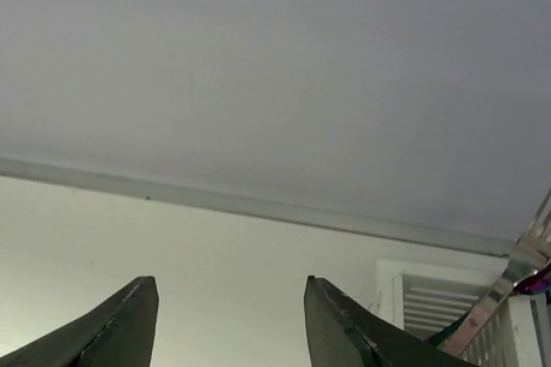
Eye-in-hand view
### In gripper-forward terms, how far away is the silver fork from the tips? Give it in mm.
114 millimetres

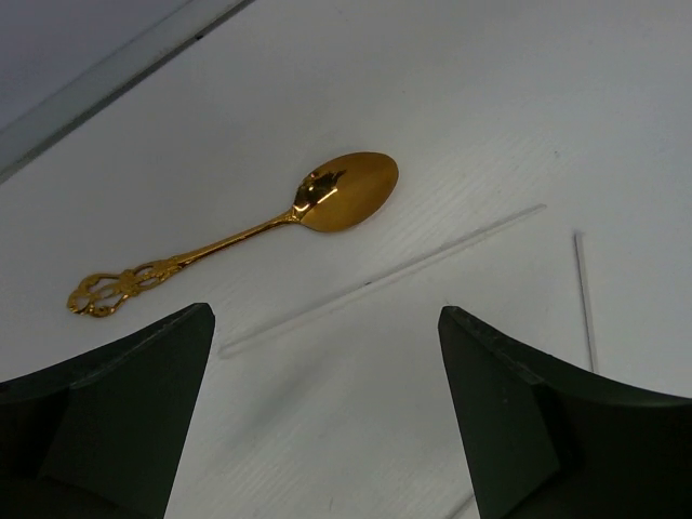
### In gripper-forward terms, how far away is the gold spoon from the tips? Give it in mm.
115 millimetres

